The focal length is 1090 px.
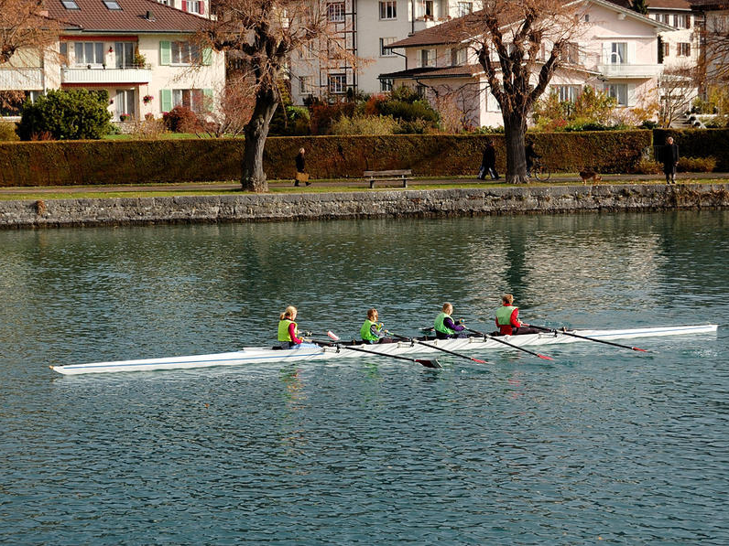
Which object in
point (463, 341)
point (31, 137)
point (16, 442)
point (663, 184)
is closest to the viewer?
point (16, 442)

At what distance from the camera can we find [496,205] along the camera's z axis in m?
53.6

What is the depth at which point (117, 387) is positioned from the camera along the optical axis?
2414 cm

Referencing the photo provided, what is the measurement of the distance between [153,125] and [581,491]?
61.3 metres

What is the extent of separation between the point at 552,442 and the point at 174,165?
42.1 metres

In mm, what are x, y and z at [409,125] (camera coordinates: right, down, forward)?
(2650, -8617, 63668)

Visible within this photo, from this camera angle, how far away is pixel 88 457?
1962 cm

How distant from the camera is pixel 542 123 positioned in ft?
229

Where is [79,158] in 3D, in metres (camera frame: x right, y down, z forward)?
(-15.14, -6.08, 57.97)

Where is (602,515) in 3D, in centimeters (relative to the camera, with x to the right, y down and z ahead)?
(364, 372, 1667)

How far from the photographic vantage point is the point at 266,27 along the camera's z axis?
50.7 meters

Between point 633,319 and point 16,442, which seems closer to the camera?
point 16,442

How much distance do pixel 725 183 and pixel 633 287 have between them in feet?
72.8

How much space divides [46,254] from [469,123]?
121 ft

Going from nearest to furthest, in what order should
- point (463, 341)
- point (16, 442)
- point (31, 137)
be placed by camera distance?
point (16, 442) → point (463, 341) → point (31, 137)

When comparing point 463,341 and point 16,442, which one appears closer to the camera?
point 16,442

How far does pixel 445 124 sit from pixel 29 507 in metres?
52.9

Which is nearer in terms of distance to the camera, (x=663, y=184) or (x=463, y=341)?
(x=463, y=341)

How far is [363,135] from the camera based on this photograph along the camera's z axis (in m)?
59.3

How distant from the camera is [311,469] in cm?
1885

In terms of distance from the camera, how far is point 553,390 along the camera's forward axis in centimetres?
2337

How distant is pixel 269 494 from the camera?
17779 mm

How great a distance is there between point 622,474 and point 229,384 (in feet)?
31.2
